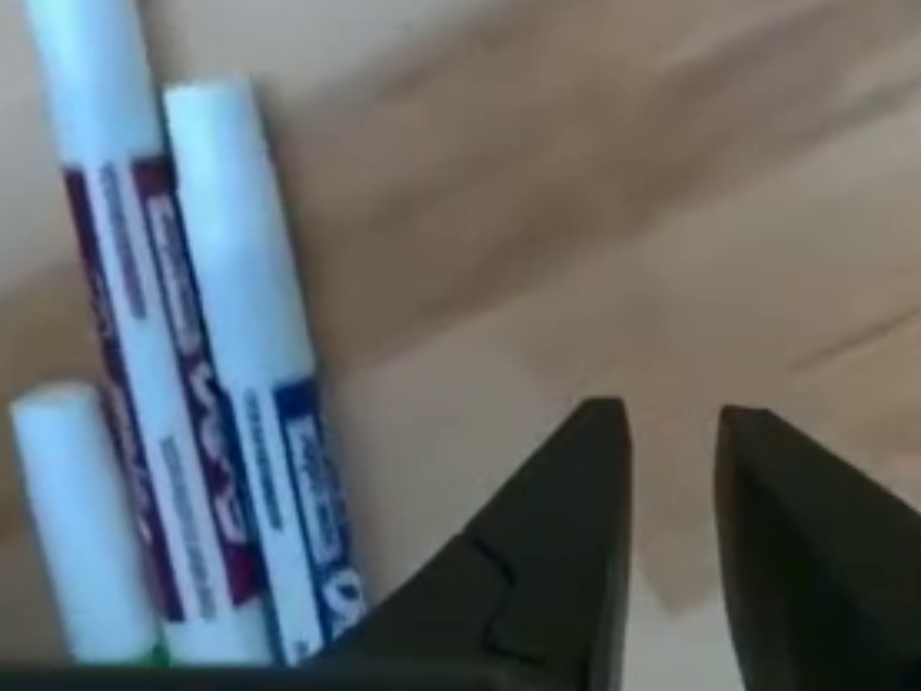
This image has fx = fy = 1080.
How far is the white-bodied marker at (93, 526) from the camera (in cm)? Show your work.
True size ≈ 1.1 cm
Opposite edges: (37, 540), (131, 517)
Apparent size = √((131 - 37)² + (540 - 517)²) = 97 px
Depth = focal length · true size / apparent size = 1080 · 1.1 / 97 = 12.2 cm
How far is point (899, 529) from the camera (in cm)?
7.7
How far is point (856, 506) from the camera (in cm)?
8.1
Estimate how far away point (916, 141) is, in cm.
11.5
